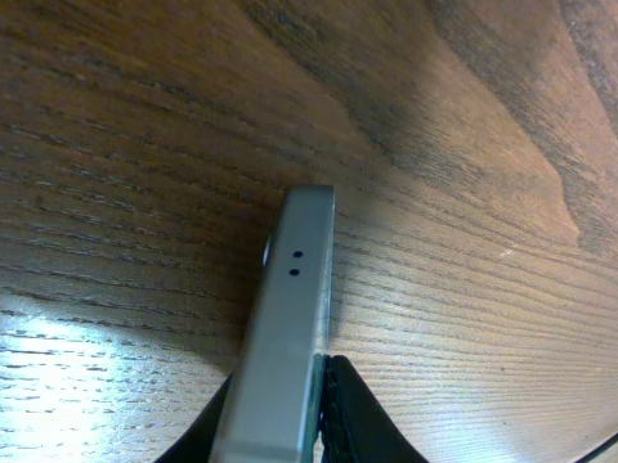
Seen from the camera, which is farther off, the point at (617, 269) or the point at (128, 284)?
point at (617, 269)
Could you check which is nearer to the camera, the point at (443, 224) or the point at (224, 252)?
point at (224, 252)
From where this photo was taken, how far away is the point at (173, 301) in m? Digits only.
0.074
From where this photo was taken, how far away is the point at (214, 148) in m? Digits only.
0.060
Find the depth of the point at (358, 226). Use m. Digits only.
0.083
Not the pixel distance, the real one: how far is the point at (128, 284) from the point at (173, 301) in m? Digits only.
0.009
